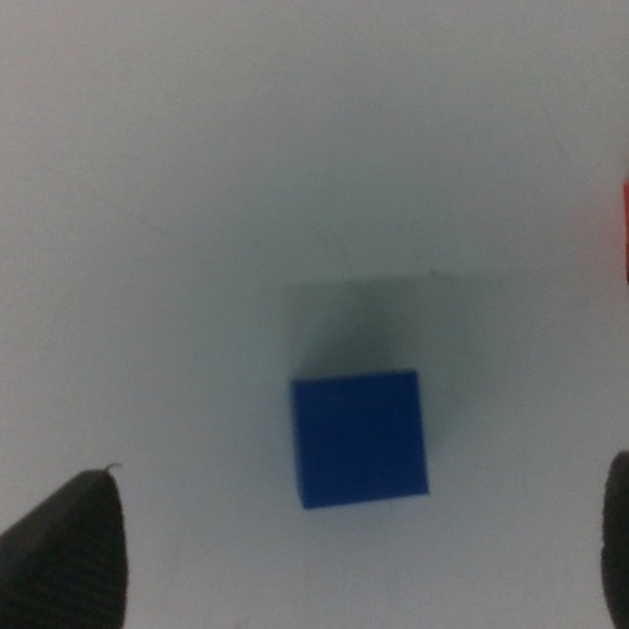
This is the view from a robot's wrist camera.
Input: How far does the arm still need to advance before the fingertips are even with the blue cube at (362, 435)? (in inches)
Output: 6.5 inches
